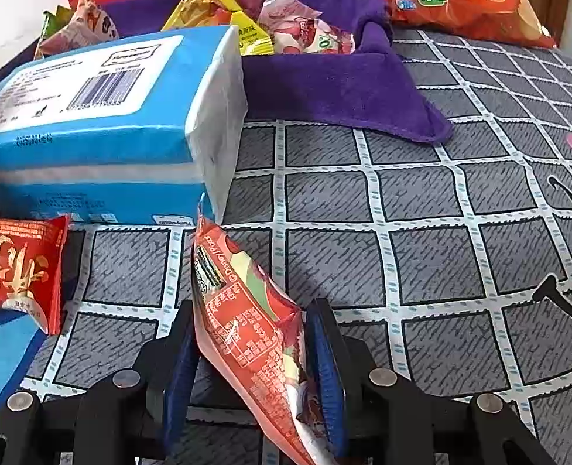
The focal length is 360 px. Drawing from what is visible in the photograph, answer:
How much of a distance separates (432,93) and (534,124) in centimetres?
7.4

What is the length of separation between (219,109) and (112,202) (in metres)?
0.060

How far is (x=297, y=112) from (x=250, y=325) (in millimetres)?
133

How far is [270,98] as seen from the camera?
0.191 m

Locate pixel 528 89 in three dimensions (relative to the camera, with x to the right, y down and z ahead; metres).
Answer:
(0.194, -0.108, 0.220)

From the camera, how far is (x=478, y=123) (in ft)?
0.609

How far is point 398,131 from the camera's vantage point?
6.93 inches

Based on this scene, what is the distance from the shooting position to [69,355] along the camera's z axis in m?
0.114

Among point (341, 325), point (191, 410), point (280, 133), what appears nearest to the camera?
point (191, 410)

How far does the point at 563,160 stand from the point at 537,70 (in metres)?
0.143

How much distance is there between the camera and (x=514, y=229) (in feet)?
0.457

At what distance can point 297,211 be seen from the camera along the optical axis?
155mm

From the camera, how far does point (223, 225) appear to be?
5.88 inches

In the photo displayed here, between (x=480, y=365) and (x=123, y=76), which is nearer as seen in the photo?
(x=480, y=365)

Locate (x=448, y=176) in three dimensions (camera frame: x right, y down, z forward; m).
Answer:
(0.079, -0.026, 0.161)

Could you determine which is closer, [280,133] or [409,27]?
[280,133]

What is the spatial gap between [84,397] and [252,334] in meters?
0.050

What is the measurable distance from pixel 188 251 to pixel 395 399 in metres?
0.099

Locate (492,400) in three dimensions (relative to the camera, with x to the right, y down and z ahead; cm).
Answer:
(4.8, 3.9, 6.7)

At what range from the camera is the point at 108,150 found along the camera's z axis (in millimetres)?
118

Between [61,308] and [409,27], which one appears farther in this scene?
[409,27]

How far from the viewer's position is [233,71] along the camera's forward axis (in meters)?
0.154

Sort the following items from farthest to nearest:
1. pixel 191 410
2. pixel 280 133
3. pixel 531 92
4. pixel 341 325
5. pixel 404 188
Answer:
pixel 531 92 → pixel 280 133 → pixel 404 188 → pixel 341 325 → pixel 191 410
